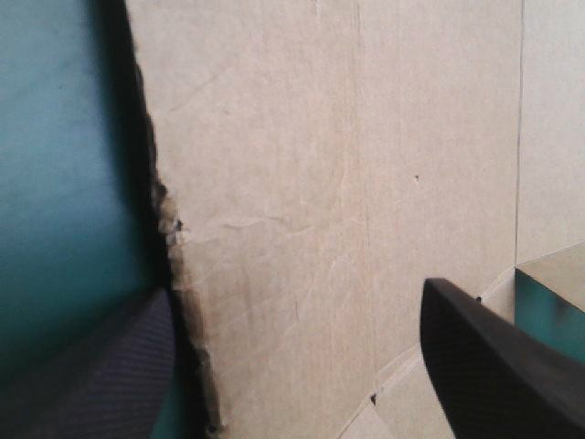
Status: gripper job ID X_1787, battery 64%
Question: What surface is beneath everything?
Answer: A dark teal surface

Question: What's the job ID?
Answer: X_1787

Question: Estimate the distance between the camera and point (285, 155).
Answer: 141mm

Question: distance camera the point at (366, 138)
Answer: 171mm

Question: How much larger is the depth of point (400, 231) than that of point (117, 40)?
Answer: 96mm

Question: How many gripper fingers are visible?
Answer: Two gripper fingers are visible.

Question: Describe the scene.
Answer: A large piece of creased brown cardboard with a rough, torn-looking edge fills most of the view. It lies on a dark teal surface, which also shows at the right. Two dark, blurry gripper fingers reach in from the bottom of the picture.

Question: Who's farther from the camera here, point (413, 110) or point (248, 386)?
Answer: point (413, 110)

